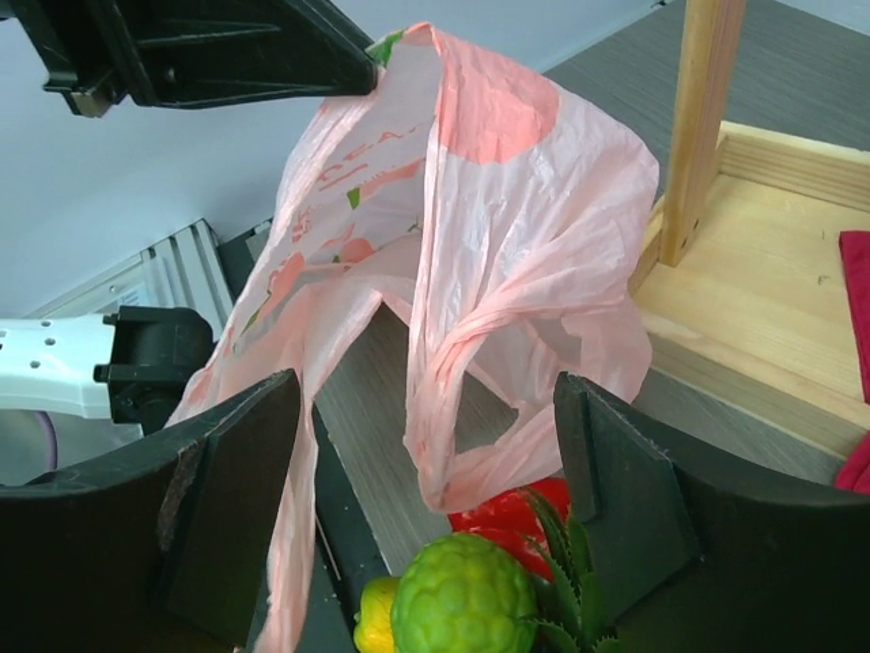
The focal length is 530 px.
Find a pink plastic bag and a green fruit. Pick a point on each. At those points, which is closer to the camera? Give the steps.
Pink plastic bag: at (469, 197), depth ~ 17.2 cm
Green fruit: at (464, 595), depth ~ 24.0 cm
Comparison: 17.2 < 24.0
Closer to the camera: pink plastic bag
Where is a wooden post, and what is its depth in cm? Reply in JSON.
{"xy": [711, 33], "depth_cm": 28.6}
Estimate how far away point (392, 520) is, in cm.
41.1
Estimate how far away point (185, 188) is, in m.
0.644
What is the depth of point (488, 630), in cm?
23.6
